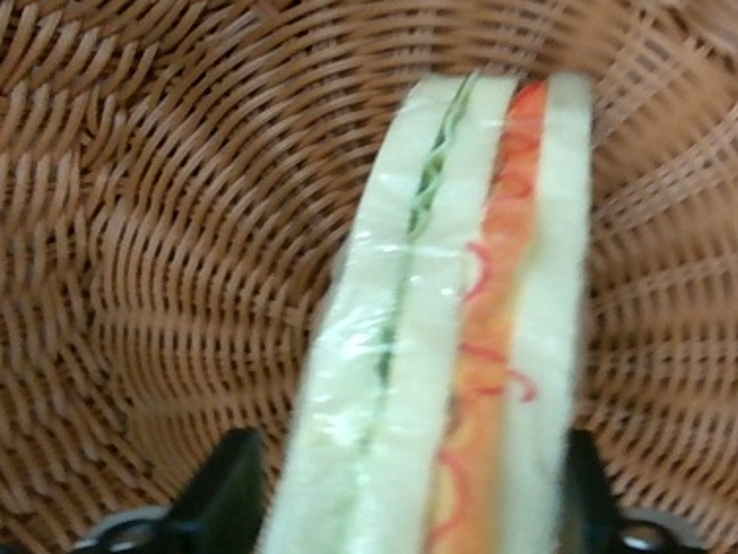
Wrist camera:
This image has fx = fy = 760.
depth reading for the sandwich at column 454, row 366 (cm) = 14.2
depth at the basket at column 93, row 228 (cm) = 24.8
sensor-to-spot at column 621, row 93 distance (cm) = 19.4
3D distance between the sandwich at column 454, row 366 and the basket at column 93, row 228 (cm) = 15.0
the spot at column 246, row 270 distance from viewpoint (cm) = 23.6
